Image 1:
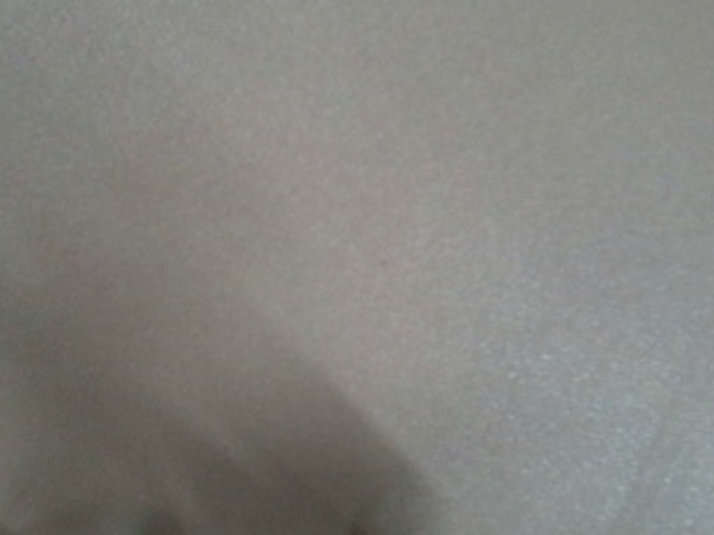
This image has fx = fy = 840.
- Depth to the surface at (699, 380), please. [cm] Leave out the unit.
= 15.4
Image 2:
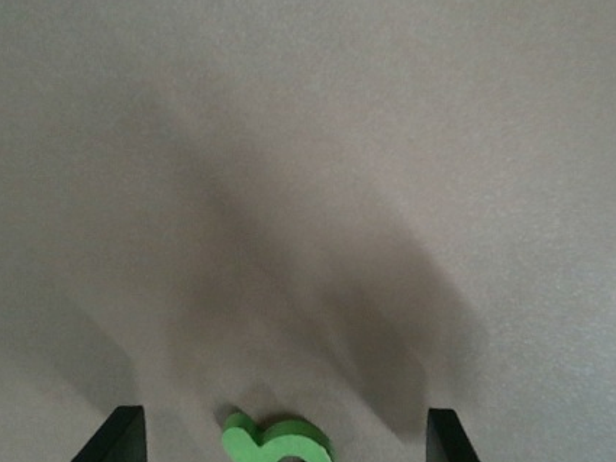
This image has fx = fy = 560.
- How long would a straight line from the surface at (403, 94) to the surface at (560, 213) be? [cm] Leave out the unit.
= 5.1
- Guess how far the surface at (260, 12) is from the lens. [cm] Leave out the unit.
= 13.9
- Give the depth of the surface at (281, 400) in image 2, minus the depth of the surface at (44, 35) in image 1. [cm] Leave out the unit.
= 2.3
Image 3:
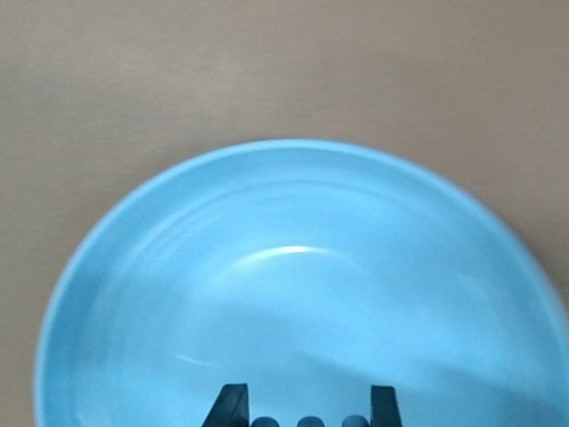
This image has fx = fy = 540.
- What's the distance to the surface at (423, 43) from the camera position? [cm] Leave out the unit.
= 19.6
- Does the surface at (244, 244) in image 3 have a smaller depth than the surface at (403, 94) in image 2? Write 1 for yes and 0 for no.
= 0
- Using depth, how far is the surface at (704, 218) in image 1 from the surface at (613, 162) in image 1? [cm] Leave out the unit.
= 1.8
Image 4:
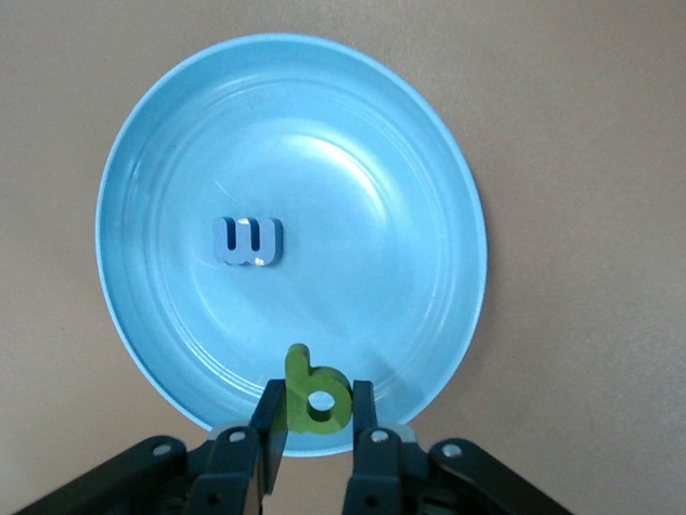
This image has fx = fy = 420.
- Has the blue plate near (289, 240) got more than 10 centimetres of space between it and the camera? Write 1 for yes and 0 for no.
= 1
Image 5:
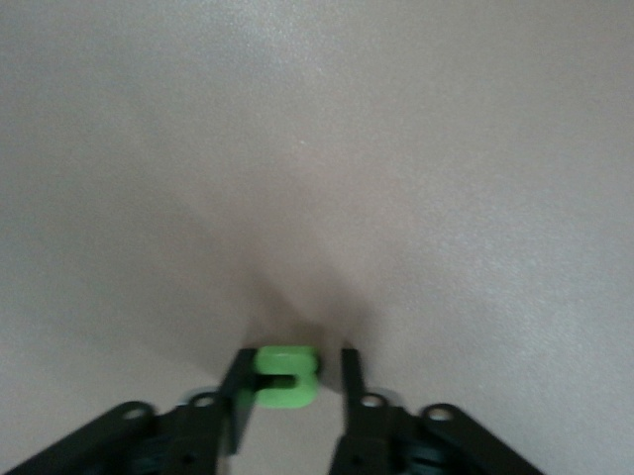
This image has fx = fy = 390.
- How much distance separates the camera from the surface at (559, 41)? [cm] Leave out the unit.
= 13.3
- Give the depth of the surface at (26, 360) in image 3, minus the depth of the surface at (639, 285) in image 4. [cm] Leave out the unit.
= 5.6
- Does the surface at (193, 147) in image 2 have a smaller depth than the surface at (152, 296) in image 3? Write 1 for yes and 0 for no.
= 1
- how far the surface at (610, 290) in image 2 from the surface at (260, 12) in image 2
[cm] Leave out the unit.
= 11.6
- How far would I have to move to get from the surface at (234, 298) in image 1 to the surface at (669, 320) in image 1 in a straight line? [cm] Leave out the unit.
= 7.5
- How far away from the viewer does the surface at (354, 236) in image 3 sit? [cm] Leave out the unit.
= 19.8
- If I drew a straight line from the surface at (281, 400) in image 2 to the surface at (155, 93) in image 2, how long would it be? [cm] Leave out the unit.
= 9.0
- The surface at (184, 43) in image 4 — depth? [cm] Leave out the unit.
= 22.1
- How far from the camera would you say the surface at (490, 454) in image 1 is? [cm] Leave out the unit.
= 15.1
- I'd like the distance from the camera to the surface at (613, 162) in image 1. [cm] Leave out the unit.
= 14.9
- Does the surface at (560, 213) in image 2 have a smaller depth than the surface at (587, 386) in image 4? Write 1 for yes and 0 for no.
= 1
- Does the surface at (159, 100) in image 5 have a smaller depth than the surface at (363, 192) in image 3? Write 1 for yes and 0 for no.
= 1
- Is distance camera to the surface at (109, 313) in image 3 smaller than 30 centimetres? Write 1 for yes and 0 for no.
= 1
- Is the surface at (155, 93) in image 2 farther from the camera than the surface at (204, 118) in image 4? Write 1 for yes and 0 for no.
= 0
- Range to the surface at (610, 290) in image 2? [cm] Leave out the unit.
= 14.6
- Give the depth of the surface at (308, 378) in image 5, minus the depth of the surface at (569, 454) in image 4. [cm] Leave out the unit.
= -5.7
